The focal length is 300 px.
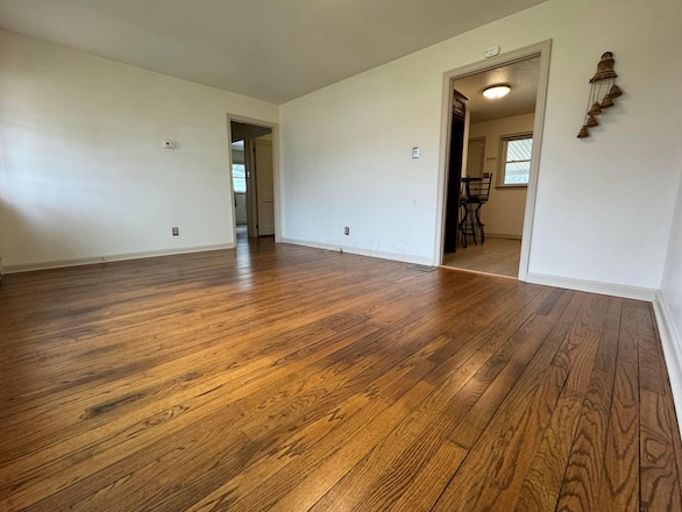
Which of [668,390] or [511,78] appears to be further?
[511,78]

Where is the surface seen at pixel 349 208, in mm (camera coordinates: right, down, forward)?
(118, -687, 4324)

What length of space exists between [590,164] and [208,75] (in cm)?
436

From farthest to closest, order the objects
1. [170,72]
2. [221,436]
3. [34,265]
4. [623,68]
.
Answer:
[170,72] > [34,265] > [623,68] > [221,436]

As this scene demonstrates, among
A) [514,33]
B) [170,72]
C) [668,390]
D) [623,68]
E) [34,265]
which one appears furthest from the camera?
[170,72]

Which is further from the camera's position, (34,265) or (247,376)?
(34,265)

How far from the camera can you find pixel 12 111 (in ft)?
9.60

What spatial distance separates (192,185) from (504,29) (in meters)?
4.11

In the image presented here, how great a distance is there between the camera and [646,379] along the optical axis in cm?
134

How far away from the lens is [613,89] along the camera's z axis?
2.25 m

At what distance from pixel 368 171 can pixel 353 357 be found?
9.90 feet

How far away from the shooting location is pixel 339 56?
3.43 metres

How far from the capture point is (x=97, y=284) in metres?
2.68

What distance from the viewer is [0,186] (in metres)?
2.94

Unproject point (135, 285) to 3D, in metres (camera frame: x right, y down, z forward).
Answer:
(-1.87, 0.27, 2.66)

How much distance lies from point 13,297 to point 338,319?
261 centimetres

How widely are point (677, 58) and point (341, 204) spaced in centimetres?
333

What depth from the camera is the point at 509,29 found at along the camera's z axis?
2.71 m

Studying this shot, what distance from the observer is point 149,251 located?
3.99 meters

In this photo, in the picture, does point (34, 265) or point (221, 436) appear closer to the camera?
point (221, 436)

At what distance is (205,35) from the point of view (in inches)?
115

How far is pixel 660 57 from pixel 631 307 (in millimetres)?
1771

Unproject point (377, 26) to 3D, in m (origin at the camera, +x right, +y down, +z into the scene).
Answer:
(0.34, -2.19, 2.81)
